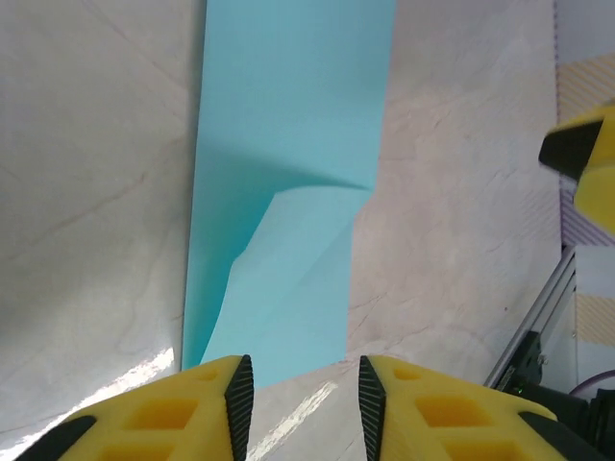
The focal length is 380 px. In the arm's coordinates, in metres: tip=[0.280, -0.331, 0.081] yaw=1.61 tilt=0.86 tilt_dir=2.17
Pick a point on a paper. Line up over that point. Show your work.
Paper: pixel (288, 163)
Going straight down, the gripper lands at: (181, 323)
Gap right in the image ~ 0.051 m
Gap up in the image ~ 0.062 m
Image right, in the arm's axes = (cos(yaw), sin(yaw)) = (cos(1.61), sin(1.61)) = (-0.039, 0.999)
Image up, in the arm's axes = (-sin(yaw), cos(yaw)) = (-0.999, -0.039)
Move = gap right * image right + gap up * image up = 0.051 * (-0.039, 0.999) + 0.062 * (-0.999, -0.039) = (-0.064, 0.049) m
Goal = tip + move = (0.280, -0.331) + (-0.064, 0.049) = (0.216, -0.282) m
Distance to move = sqrt((-0.064)**2 + 0.049**2) = 0.081 m
Lined up already (within 0.02 m)? 0.081 >= 0.02, so no
